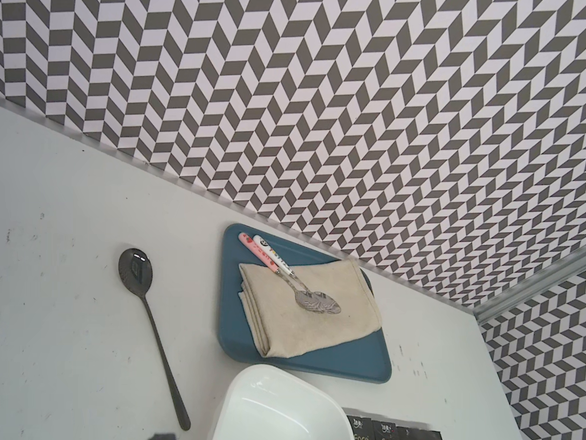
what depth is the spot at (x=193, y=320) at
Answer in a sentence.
I'd say 42 centimeters.
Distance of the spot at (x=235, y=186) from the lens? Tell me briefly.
Depth: 58 centimeters.
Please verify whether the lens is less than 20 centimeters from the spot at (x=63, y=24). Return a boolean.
False
